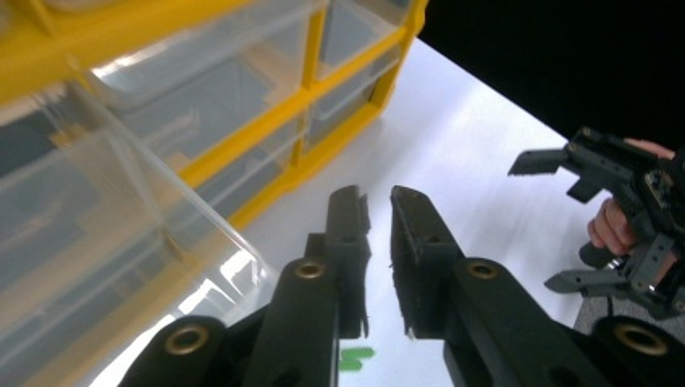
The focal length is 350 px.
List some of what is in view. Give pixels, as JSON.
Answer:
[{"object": "clear drawer", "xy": [121, 242]}]

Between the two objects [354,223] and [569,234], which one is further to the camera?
[569,234]

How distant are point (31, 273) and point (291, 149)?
7.32 inches

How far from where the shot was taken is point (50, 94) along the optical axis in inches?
4.15

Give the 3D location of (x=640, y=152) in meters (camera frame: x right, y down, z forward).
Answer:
(0.217, -0.030, 0.253)

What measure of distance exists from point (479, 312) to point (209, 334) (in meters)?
0.046

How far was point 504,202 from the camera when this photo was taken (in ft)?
1.237

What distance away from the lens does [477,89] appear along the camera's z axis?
17.97 inches

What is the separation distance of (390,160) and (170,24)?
279 mm

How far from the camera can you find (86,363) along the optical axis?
0.216 meters

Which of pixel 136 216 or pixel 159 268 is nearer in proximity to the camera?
pixel 136 216

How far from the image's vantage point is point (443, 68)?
46.4 centimetres

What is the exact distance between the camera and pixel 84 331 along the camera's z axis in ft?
0.708

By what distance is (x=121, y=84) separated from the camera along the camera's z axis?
11.7cm

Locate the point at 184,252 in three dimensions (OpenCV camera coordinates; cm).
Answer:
(-11.2, 4.2, 24.8)

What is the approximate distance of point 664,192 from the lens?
0.781 feet

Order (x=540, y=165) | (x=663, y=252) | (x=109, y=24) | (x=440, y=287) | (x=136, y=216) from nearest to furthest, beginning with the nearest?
1. (x=440, y=287)
2. (x=109, y=24)
3. (x=136, y=216)
4. (x=663, y=252)
5. (x=540, y=165)

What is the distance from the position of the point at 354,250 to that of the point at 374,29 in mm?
225
